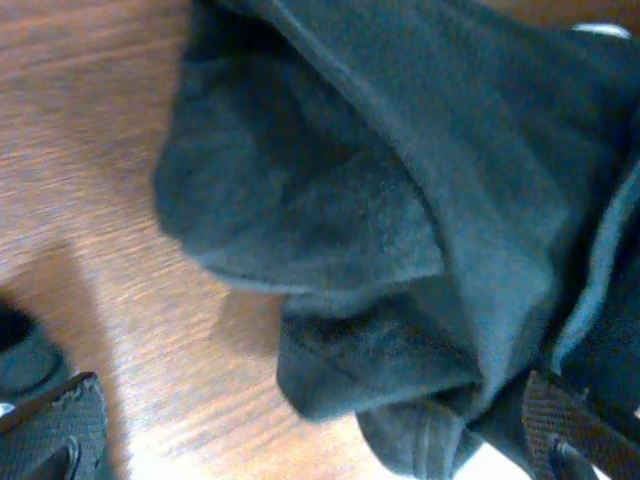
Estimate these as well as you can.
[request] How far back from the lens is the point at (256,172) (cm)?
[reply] Looks like 13.8 centimetres.
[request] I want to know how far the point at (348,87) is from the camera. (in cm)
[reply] 12.0 centimetres or so.
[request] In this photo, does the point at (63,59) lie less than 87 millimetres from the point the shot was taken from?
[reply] Nope.
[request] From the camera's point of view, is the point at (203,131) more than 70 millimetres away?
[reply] Yep.
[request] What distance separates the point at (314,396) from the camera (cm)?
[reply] 15.7 centimetres, roughly.
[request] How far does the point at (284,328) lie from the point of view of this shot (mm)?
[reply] 167 millimetres from the camera.
